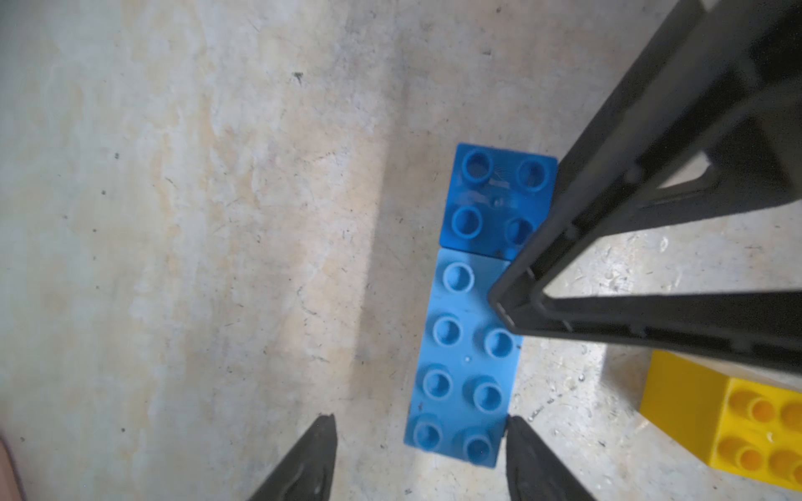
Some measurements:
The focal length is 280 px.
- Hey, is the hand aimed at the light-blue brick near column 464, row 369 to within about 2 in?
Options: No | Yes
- Yes
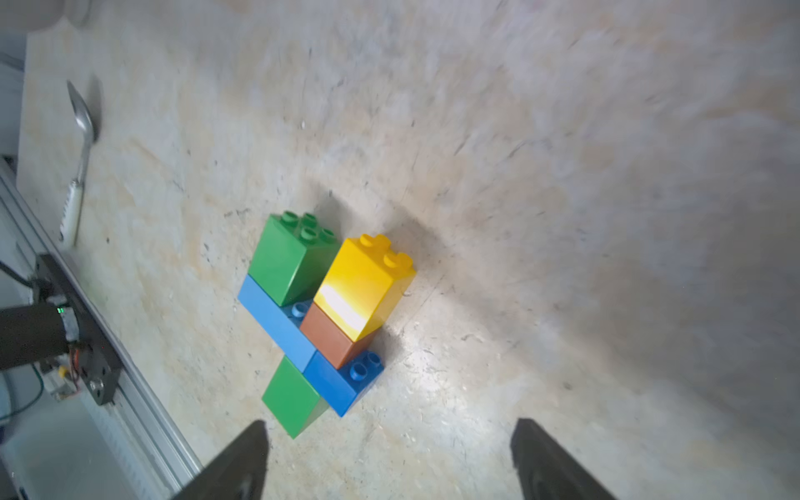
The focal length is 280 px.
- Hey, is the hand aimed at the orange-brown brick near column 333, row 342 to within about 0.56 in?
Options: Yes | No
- No
